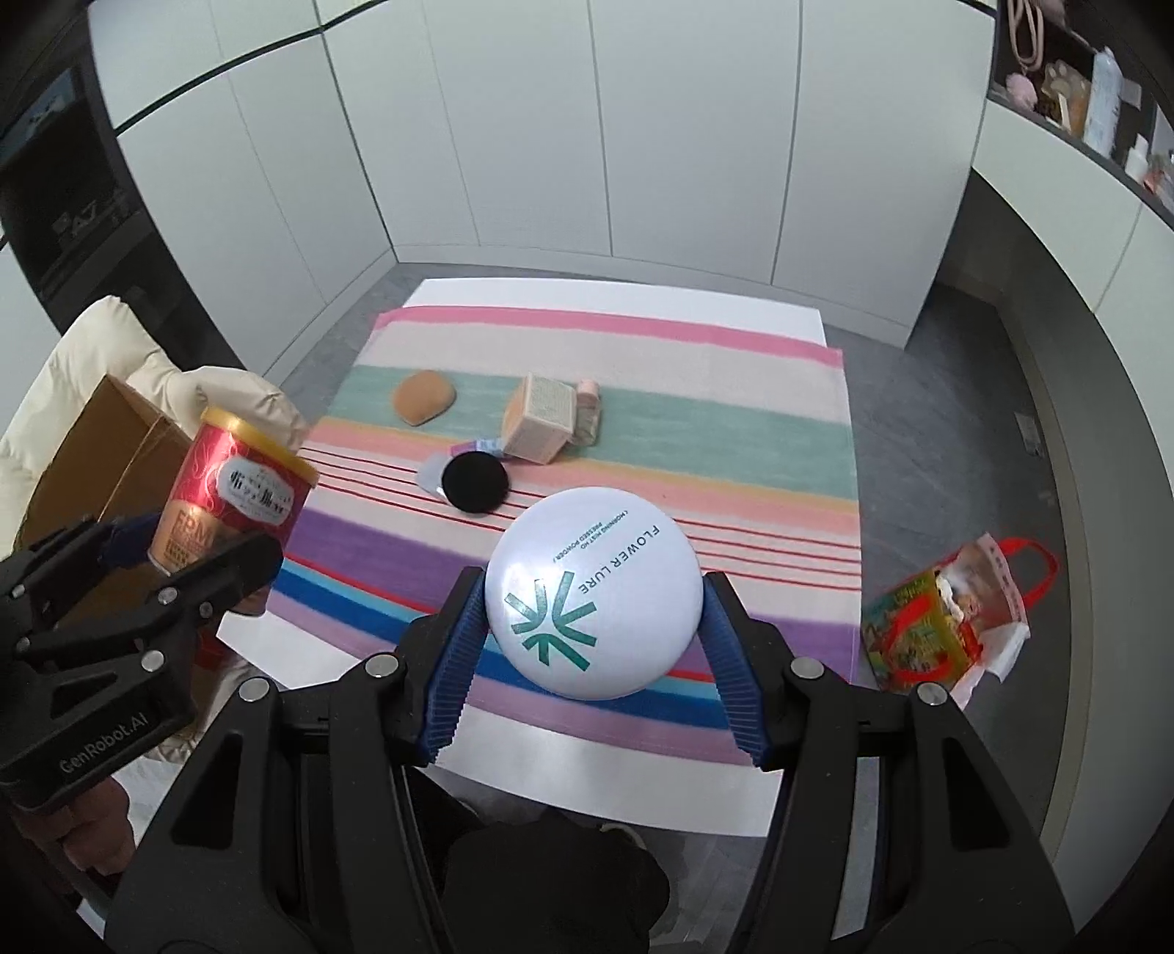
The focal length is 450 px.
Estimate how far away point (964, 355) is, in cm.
102.4
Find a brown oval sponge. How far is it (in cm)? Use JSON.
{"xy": [422, 395], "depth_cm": 43.6}
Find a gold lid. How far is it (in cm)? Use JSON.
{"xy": [221, 419], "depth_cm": 11.6}
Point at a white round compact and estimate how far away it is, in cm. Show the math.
Pixel: (593, 581)
Endpoints: (486, 593), (701, 593)
Size in the image = 701 - 486 = 215 px
True size: about 5.5 cm
Depth = focal length * true size / size in the image = 450 * 5.5 / 215 = 11.5 cm
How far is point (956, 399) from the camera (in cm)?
93.7
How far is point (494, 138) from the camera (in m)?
1.012
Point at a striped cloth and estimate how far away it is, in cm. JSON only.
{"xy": [727, 428], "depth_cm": 39.3}
